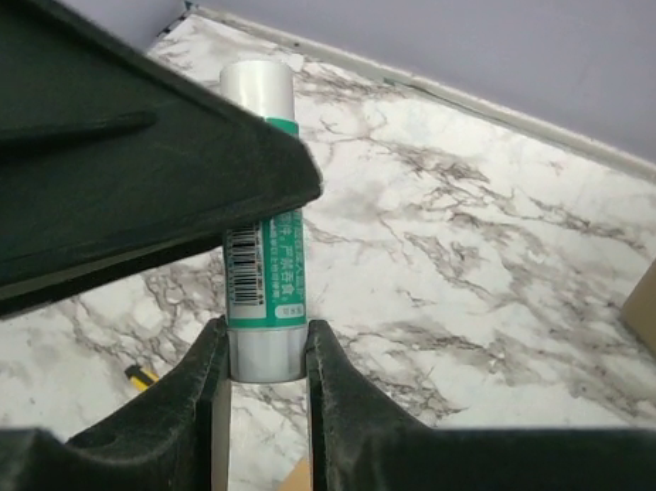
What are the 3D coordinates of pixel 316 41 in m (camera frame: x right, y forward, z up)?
(-0.015, 0.677, 0.246)

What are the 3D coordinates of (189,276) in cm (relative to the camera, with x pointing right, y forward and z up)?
(-12.6, 49.8, -2.8)

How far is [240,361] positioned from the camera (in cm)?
12.4

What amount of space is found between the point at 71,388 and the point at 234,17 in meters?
0.50

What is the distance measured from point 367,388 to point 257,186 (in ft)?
0.15

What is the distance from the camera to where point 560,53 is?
52.3 cm

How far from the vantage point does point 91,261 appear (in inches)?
3.69

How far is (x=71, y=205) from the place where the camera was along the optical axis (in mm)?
97

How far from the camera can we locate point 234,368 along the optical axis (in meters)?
0.13

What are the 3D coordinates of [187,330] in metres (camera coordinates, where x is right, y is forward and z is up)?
(-0.120, 0.468, -0.073)

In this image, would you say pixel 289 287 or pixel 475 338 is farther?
pixel 475 338

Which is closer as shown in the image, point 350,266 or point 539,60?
point 350,266

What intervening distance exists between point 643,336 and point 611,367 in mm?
33

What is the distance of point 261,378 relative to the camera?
0.402 ft

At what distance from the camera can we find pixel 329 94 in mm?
620

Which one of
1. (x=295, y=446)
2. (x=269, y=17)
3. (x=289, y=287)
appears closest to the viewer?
(x=289, y=287)

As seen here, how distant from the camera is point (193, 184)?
0.11 metres

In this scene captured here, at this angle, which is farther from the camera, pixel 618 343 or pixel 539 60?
pixel 539 60

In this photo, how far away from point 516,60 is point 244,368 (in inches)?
20.41

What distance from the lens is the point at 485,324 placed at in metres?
0.46

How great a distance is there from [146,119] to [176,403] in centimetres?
5.3

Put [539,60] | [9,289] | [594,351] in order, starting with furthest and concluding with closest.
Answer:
[539,60] → [594,351] → [9,289]

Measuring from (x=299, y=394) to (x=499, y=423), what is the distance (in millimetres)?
151
